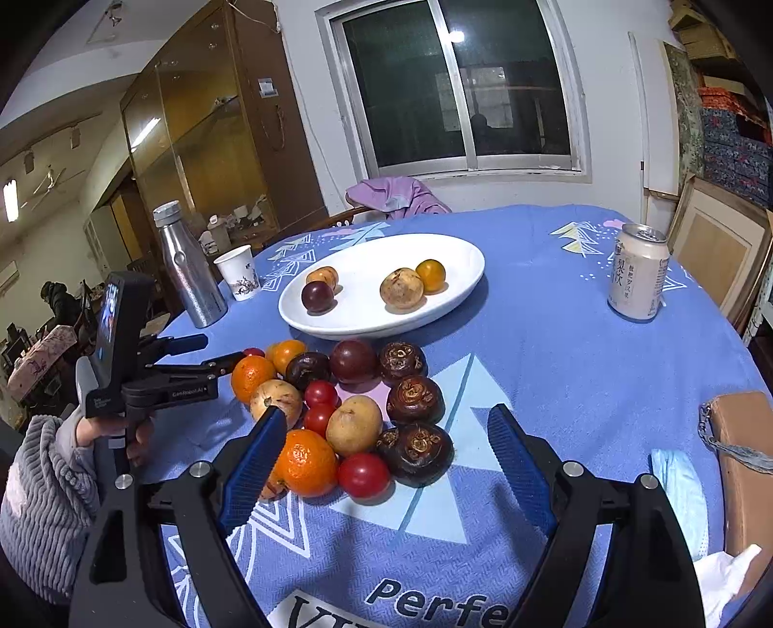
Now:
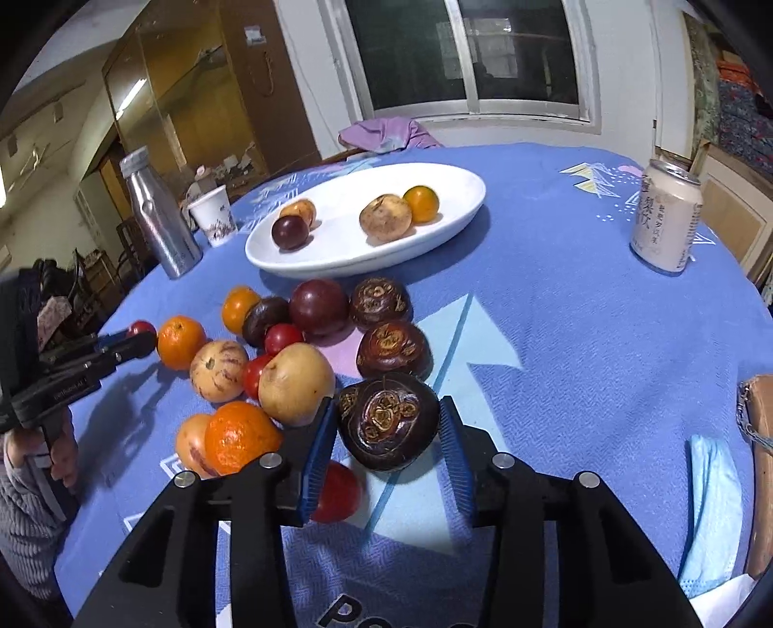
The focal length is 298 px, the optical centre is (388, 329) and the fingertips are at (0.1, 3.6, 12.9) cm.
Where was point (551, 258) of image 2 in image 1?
[539, 318]
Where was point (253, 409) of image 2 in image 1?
[315, 437]
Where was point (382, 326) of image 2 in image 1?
[406, 381]
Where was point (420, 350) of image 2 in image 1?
[435, 398]
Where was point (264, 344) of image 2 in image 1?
[307, 386]
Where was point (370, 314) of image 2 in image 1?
[395, 371]
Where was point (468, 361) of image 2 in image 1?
[471, 405]
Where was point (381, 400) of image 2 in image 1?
[413, 431]
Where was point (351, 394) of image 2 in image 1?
[394, 433]
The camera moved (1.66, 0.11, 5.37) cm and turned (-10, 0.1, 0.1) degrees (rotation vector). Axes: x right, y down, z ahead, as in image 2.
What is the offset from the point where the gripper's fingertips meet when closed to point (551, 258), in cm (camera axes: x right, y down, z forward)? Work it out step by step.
In image 1: (539, 318)
Lens distortion: too large to triangulate
Estimated depth ≈ 21.7 cm
Right of the camera ≈ 13.6 cm
Down from the camera ≈ -5.9 cm
From the fingertips = (right, down, depth) - fingertips = (13.6, -5.9, 21.7) - (0.1, 3.6, 12.9) = (13.5, -9.5, 8.8) cm
If I closed now, would that point be between the fingertips? no
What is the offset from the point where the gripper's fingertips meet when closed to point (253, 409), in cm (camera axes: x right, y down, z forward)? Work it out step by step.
In image 1: (315, 437)
Lens distortion: too large to triangulate
Estimated depth ≈ 12.7 cm
Right of the camera ≈ -6.4 cm
Down from the camera ≈ 3.8 cm
From the fingertips = (right, down, depth) - fingertips = (-6.4, 3.8, 12.7) - (0.1, 3.6, 12.9) = (-6.5, 0.2, -0.2) cm
If I closed now, would that point be between the fingertips? no
